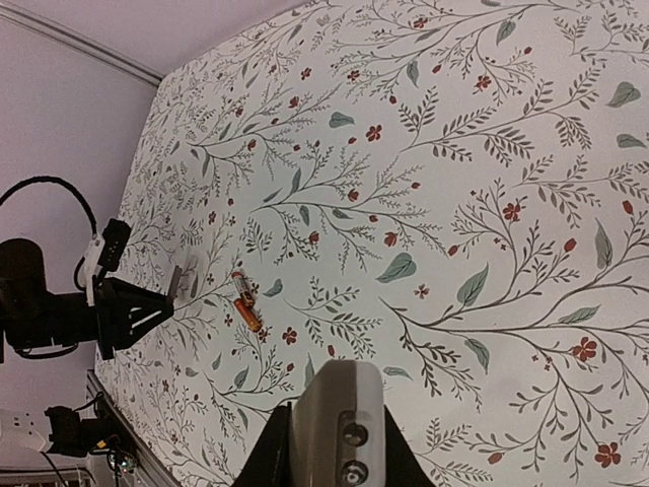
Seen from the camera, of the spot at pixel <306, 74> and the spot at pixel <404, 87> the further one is the spot at pixel <306, 74>.
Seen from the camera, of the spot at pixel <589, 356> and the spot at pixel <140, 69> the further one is the spot at pixel <140, 69>.
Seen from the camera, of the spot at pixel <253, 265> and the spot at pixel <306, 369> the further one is the spot at pixel <253, 265>.
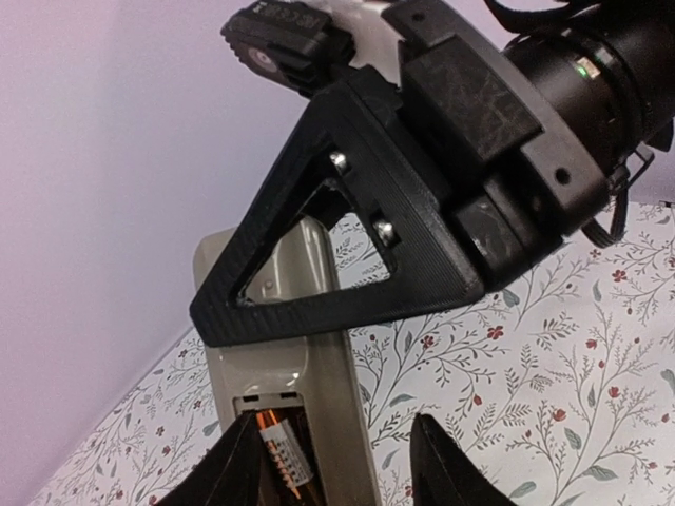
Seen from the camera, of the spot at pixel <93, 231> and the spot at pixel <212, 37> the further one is the spot at pixel <212, 37>.
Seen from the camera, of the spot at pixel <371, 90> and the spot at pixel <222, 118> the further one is the spot at pixel <222, 118>.
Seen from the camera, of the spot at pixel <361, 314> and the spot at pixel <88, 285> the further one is the spot at pixel <88, 285>.
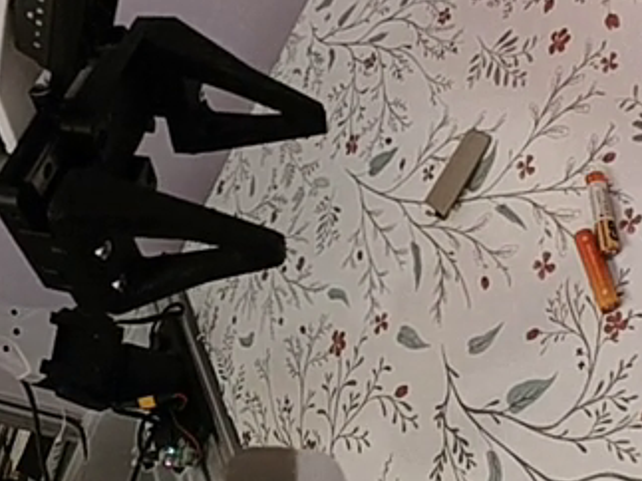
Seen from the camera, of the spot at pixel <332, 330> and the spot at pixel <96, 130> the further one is the spot at pixel <332, 330>.
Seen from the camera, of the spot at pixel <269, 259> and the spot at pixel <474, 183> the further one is the spot at pixel <474, 183>.
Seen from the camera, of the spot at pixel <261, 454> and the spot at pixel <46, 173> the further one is the spot at pixel <46, 173>.
